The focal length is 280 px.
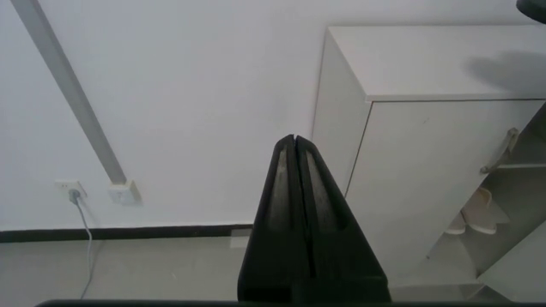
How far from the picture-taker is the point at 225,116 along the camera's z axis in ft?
1.974

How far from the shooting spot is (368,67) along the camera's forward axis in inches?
13.97

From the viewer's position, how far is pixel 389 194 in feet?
1.375

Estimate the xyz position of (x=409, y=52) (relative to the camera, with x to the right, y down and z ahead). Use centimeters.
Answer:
(18.9, -14.0, 39.1)

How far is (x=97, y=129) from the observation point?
60.0 cm

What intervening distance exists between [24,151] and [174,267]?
0.481m

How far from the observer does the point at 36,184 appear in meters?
0.720

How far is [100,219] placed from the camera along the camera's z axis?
824 mm

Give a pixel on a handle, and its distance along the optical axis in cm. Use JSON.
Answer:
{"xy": [511, 149], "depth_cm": 36.7}

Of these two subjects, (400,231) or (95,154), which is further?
(95,154)

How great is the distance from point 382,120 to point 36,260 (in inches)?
41.40

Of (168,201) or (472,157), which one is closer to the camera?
(472,157)

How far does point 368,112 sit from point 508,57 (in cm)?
24.6

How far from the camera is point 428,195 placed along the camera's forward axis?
17.00 inches

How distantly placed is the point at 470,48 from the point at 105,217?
94.3cm

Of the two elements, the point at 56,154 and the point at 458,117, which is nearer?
the point at 458,117

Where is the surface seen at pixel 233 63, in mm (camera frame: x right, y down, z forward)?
(-75, -167, 528)

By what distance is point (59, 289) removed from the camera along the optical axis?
30.97 inches
